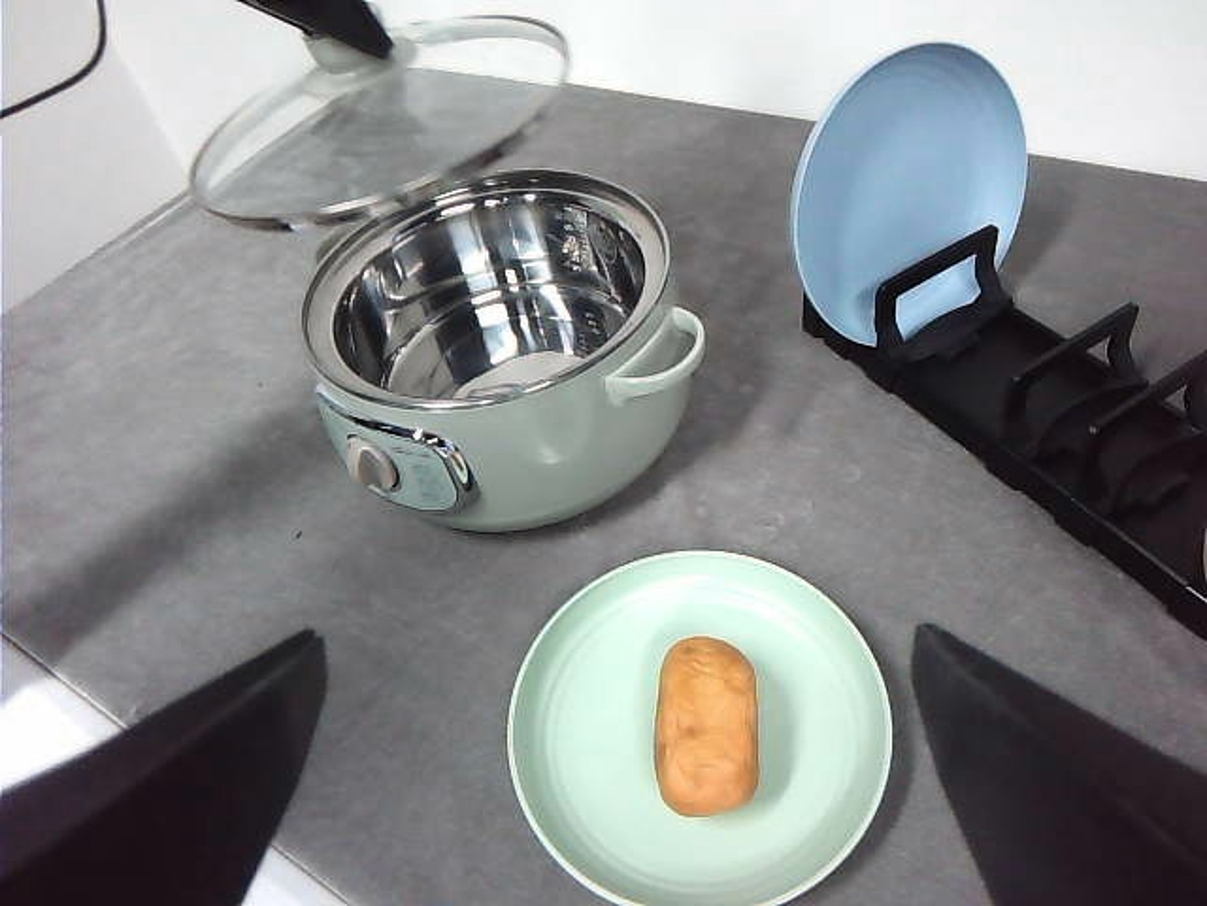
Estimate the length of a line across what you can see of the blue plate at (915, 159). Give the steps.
Physical size ≈ 18.7 cm
Edges: (797, 255), (1018, 110)
Size in pixels = √((1018 − 797)² + (255 − 110)²) = 264 px
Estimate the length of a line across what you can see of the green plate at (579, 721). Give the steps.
Physical size ≈ 19.8 cm
Edges: (508, 728), (889, 728)
Size in pixels = 889 − 508 = 381 px
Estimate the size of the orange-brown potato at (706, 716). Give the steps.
Physical size ≈ 8.8 cm
Edges: (706, 637), (706, 814)
Size in pixels = 814 − 637 = 177 px
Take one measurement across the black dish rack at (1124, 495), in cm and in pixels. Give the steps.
Physical size ≈ 13.1 cm
Edges: (997, 476), (1132, 303)
Size in pixels = √((1132 − 997)² + (476 − 303)²) = 219 px
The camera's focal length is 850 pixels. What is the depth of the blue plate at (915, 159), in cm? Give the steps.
Distance from the camera = focal length × physical size / size in pixels = 850 × 18.7 / 264 = 60.2 cm
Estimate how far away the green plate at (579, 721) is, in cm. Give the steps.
Distance from the camera = focal length × physical size / size in pixels = 850 × 19.8 / 381 = 44.2 cm
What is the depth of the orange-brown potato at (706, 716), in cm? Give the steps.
Distance from the camera = focal length × physical size / size in pixels = 850 × 8.8 / 177 = 42.3 cm
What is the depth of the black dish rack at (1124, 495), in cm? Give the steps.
Distance from the camera = focal length × physical size / size in pixels = 850 × 13.1 / 219 = 50.8 cm
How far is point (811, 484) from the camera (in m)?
0.567
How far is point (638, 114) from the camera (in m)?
0.929
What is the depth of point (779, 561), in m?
0.532
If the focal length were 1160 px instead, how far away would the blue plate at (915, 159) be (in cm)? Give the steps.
Distance from the camera = focal length × physical size / size in pixels = 1160 × 18.7 / 264 = 82.2 cm
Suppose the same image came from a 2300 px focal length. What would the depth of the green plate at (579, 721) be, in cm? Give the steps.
Distance from the camera = focal length × physical size / size in pixels = 2300 × 19.8 / 381 = 119.5 cm
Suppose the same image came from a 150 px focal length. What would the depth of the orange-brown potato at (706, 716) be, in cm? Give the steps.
Distance from the camera = focal length × physical size / size in pixels = 150 × 8.8 / 177 = 7.5 cm
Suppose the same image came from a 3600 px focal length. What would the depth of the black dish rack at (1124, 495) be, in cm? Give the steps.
Distance from the camera = focal length × physical size / size in pixels = 3600 × 13.1 / 219 = 215.3 cm
